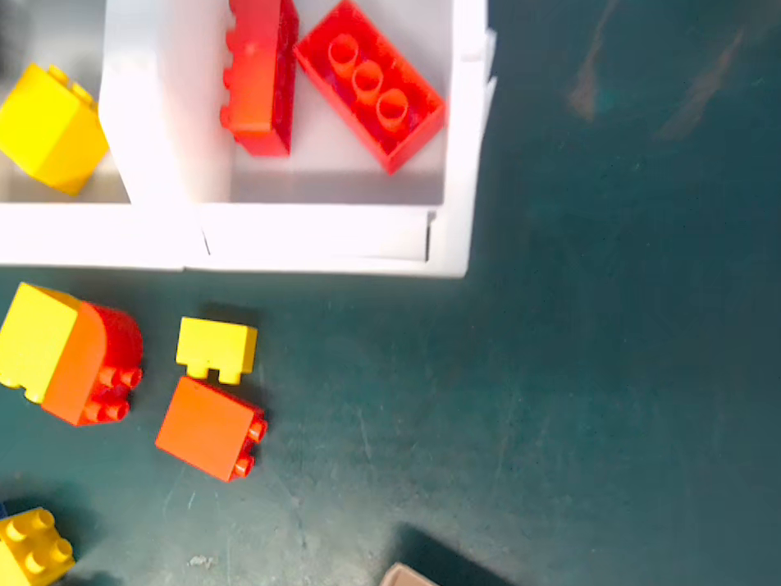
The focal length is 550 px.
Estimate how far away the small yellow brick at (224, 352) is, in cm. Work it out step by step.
True size: about 3.5 cm
Edge pixels: (177, 346), (254, 357)
Size in the image = sqrt((254 - 177)^2 + (357 - 346)^2) = 78 px
Distance from the camera = focal length * true size / size in the image = 550 * 3.5 / 78 = 24.7 cm
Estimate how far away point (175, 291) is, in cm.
26.9
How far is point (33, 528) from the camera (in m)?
0.26
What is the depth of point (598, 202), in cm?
23.8
